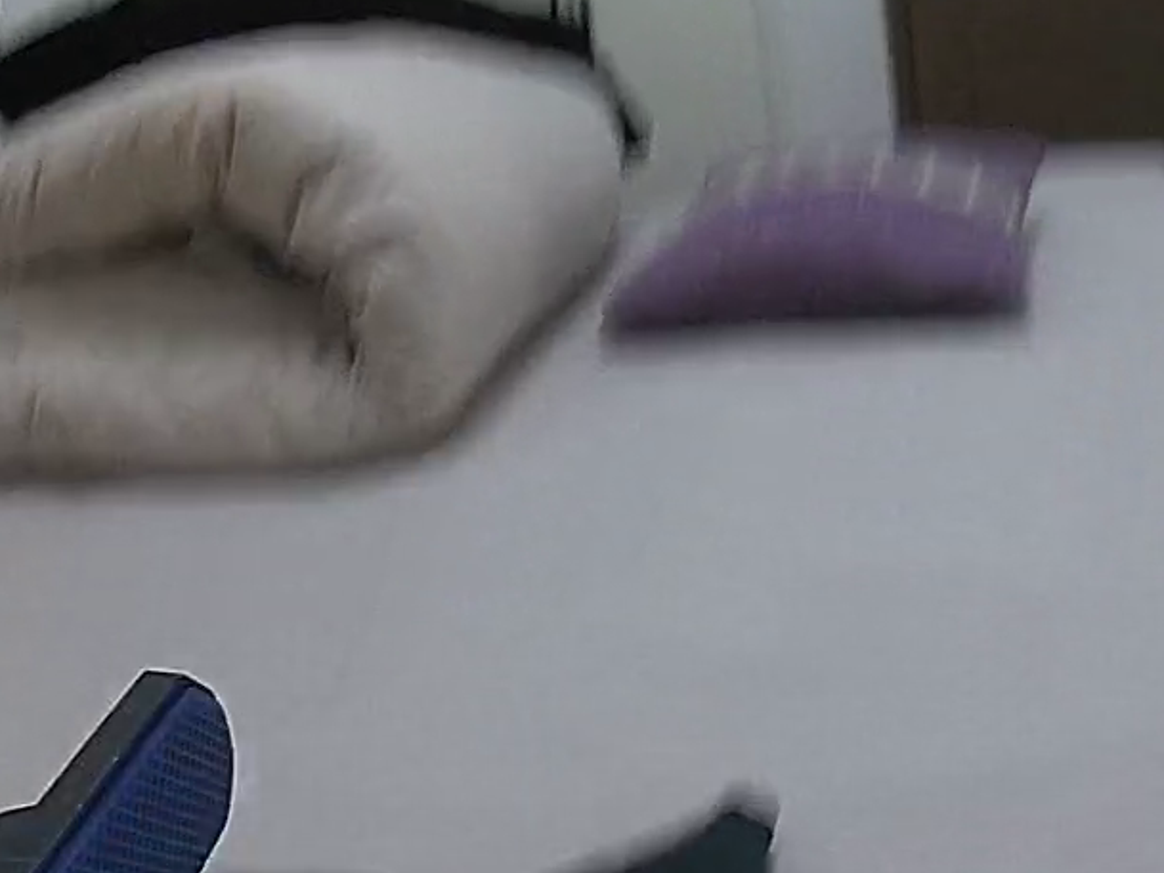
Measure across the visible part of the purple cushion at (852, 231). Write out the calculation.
Real span ≈ 35.8 cm
Edges: (667, 241), (1024, 222)
Span in the image = √((1024 - 667)² + (241 - 222)²) = 358 px
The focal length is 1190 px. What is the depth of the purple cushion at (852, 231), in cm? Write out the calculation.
Distance = focal length · real span / span in the image = 1190 · 35.8 / 358 = 119.0 cm
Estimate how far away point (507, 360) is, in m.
1.170
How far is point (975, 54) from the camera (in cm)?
271.8
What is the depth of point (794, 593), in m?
0.712
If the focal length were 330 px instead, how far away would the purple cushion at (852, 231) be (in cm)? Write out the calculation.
Distance = focal length · real span / span in the image = 330 · 35.8 / 358 = 33.0 cm
